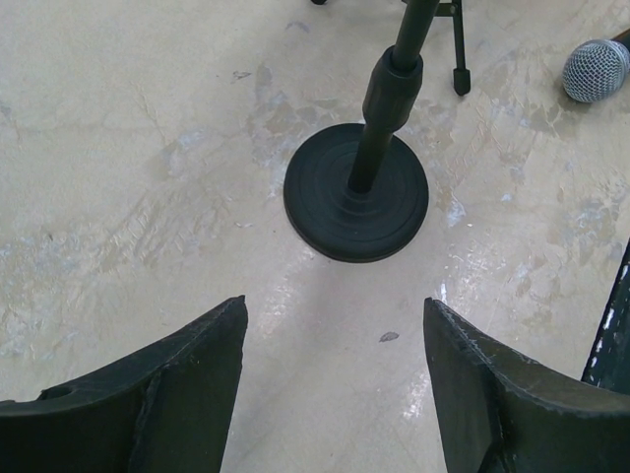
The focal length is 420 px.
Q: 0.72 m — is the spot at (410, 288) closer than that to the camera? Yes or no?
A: Yes.
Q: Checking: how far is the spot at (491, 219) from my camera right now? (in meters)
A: 0.326 m.
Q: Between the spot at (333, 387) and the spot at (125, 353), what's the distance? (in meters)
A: 0.137 m.
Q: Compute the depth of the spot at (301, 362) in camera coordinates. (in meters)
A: 0.289 m.
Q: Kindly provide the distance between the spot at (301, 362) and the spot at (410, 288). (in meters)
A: 0.094 m.
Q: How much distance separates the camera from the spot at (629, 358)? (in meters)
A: 0.294 m.
